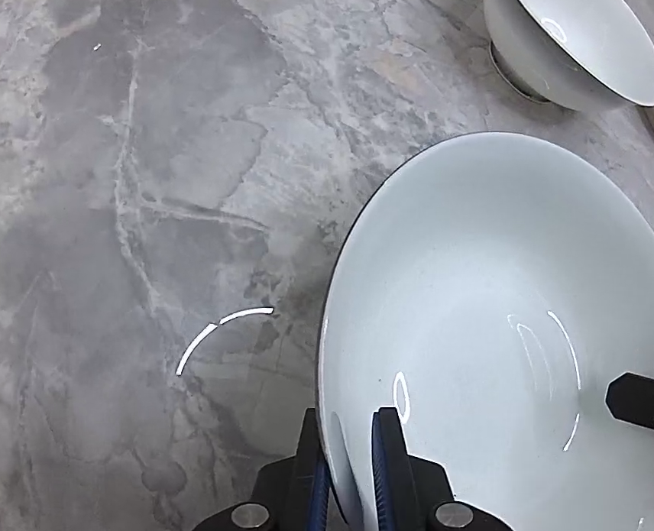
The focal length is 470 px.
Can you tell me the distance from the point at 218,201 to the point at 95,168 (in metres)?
0.055

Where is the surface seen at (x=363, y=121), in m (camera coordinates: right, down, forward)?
(0.017, -0.071, 0.223)

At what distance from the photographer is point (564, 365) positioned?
0.604ft

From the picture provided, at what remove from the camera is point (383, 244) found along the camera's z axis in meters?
0.142

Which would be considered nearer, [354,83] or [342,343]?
[342,343]

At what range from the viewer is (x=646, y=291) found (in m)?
0.173

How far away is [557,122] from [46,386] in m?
0.315

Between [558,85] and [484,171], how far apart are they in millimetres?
111

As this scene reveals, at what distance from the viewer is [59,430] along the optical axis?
146 mm

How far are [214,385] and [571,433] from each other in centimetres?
15.1

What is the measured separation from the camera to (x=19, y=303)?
15.4 centimetres

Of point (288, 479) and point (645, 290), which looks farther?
point (645, 290)

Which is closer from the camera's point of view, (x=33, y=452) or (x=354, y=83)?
(x=33, y=452)

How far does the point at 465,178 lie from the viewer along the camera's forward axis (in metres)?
0.158

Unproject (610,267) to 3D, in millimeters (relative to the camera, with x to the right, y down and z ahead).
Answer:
(121, -1, 177)

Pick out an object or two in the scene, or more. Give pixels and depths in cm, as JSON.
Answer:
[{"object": "marble table", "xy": [21, 197], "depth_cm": 16.5}, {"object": "white plate", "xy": [503, 335], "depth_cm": 18.2}]

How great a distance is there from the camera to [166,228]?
0.592 feet

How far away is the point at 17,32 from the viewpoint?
18.4cm
